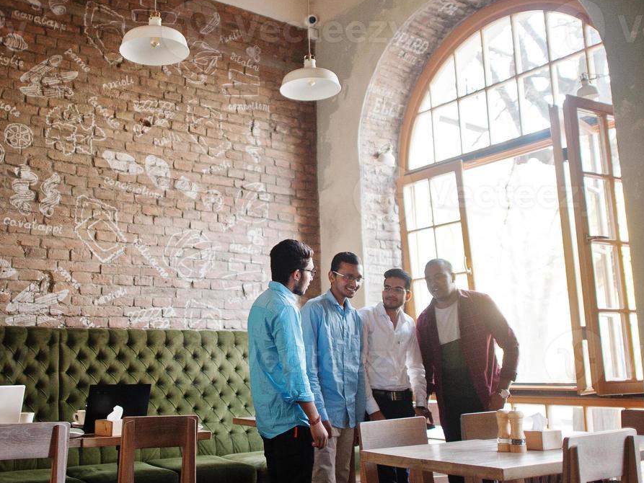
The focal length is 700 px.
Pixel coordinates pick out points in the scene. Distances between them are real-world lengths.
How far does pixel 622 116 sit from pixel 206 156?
351 cm

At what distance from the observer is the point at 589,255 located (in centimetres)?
502

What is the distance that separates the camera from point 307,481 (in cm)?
359

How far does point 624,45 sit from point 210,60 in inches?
143

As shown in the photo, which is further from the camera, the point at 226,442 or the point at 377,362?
the point at 226,442

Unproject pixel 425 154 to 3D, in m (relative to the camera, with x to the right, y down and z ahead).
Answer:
(1.02, -0.87, 7.16)

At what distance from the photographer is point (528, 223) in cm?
790

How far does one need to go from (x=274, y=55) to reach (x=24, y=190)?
10.2 feet

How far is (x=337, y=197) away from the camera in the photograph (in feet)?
23.8

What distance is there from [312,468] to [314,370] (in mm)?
563

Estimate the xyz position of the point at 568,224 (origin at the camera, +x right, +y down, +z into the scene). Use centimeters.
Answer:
(170, -12, 514)

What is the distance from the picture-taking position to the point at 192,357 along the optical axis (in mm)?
5969

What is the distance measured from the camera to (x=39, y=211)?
550 cm

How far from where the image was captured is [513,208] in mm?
7621

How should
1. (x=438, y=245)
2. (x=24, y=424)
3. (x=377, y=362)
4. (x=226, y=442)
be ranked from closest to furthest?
1. (x=24, y=424)
2. (x=377, y=362)
3. (x=226, y=442)
4. (x=438, y=245)

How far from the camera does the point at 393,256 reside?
23.5 feet

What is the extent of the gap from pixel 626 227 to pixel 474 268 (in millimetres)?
1575

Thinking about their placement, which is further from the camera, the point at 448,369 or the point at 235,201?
the point at 235,201

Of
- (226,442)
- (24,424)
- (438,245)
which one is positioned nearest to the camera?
(24,424)

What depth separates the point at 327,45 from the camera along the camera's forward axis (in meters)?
7.58

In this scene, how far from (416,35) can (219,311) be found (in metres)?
3.25

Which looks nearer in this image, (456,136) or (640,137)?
(640,137)

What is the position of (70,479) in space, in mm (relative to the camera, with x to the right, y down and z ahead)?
(-1633, 1545, 4477)
